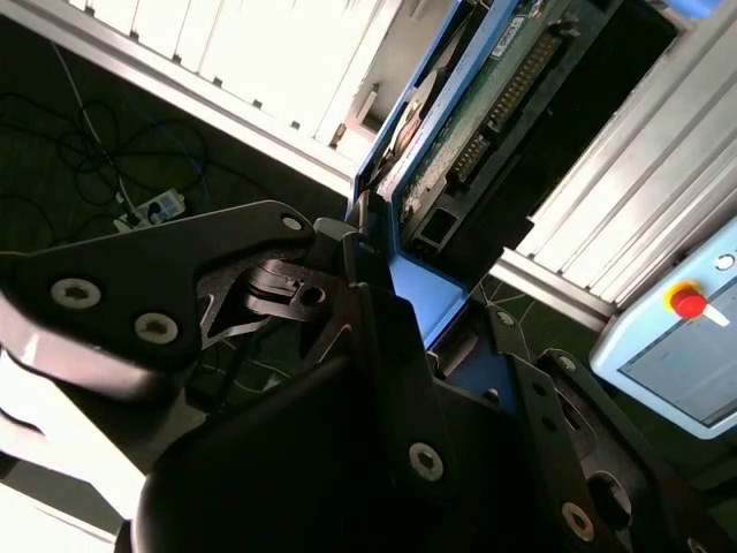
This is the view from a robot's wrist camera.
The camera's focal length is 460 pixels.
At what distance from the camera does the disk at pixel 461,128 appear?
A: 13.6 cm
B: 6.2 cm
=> A
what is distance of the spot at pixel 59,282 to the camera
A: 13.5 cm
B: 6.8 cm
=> B
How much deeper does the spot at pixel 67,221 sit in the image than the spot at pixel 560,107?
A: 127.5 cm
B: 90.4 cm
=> A
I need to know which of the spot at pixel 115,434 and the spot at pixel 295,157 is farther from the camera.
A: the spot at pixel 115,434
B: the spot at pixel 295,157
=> B
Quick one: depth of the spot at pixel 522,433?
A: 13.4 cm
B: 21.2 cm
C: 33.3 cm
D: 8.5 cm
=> D
